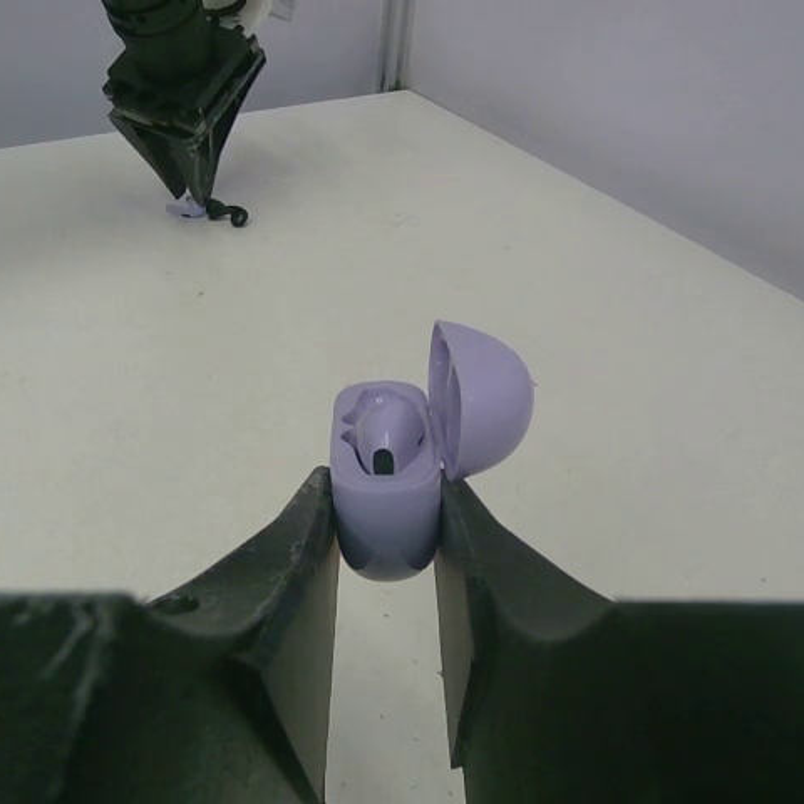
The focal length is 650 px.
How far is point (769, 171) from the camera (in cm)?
56.2
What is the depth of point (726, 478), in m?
0.382
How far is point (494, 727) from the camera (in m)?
0.067
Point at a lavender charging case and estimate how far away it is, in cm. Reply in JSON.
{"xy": [396, 439], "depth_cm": 12.2}
